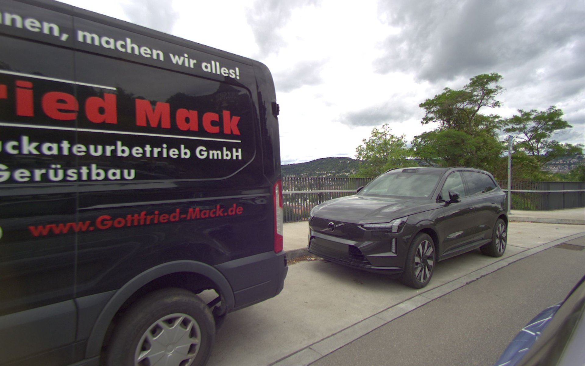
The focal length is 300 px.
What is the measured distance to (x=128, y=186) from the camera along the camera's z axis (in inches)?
72.6

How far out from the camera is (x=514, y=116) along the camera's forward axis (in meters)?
26.5

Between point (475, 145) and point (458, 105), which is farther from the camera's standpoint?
point (458, 105)

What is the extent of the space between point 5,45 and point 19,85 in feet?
0.59

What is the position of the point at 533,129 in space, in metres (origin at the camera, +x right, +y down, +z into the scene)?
(21.15, -4.14, 26.14)

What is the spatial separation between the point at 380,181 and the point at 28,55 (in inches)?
219

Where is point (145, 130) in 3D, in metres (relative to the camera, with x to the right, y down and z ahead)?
(-0.88, -0.29, 1.87)

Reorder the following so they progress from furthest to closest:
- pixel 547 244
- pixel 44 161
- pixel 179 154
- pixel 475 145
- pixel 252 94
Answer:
1. pixel 475 145
2. pixel 547 244
3. pixel 252 94
4. pixel 179 154
5. pixel 44 161

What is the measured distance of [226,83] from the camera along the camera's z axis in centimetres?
228

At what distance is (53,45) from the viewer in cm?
165

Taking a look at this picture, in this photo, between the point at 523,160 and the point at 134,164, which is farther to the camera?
the point at 523,160

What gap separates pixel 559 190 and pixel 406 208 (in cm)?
1490

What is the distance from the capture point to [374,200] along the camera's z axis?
478 cm

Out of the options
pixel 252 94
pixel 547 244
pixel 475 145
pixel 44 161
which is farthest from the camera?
pixel 475 145

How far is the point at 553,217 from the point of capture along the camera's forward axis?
11.1 m

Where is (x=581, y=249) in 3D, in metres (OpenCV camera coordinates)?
(6.46, 1.48, 6.67)

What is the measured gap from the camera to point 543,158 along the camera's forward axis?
24763 mm

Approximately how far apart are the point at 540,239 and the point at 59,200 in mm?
9854

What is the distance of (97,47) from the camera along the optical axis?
177 cm

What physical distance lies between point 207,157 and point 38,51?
1.08 m

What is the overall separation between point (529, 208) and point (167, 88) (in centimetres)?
1645

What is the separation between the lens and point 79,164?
1.64 metres

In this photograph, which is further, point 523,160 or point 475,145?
point 523,160
